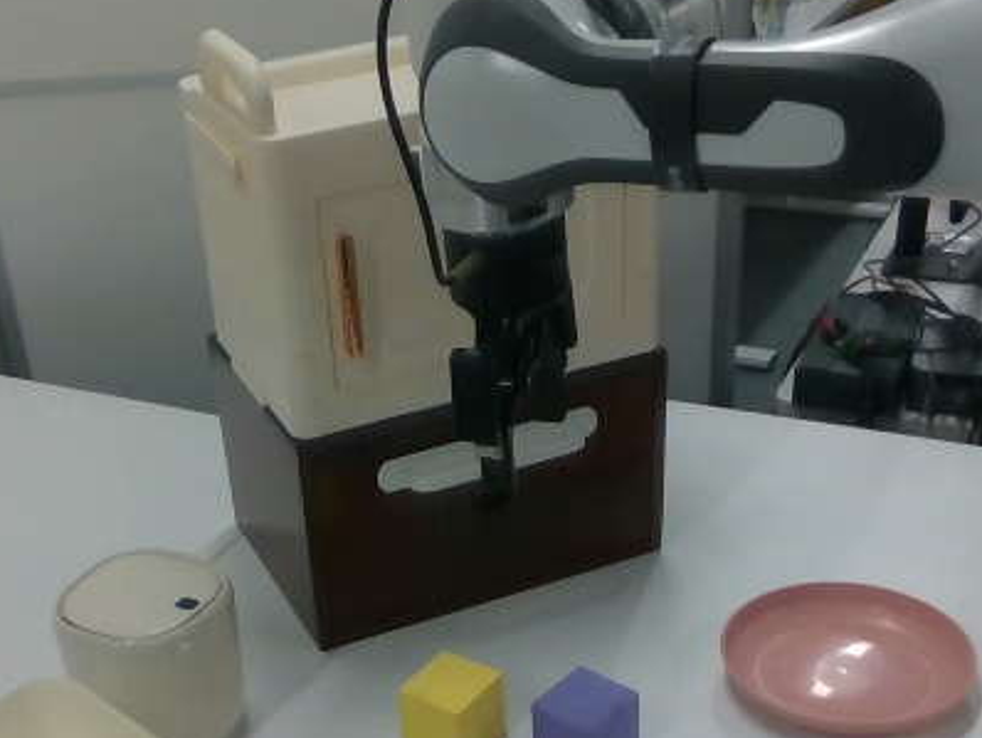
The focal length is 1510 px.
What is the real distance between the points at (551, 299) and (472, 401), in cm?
7.9
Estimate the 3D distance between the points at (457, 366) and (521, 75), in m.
0.232
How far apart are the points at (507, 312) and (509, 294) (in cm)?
1.1
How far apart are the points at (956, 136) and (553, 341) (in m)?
0.366
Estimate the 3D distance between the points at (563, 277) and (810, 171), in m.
0.271
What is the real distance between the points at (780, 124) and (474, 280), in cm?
28.1
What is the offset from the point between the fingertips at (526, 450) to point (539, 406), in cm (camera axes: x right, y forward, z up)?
1.2, 3.0, 3.3
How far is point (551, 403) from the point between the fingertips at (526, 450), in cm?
4.6
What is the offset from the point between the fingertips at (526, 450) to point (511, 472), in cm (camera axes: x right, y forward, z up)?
-1.4, -4.6, -1.7
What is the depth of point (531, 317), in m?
0.956
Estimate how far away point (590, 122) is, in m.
0.705
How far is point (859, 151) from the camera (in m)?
0.647
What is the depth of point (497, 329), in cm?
92.3
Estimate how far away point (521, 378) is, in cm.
94.0
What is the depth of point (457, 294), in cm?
93.1
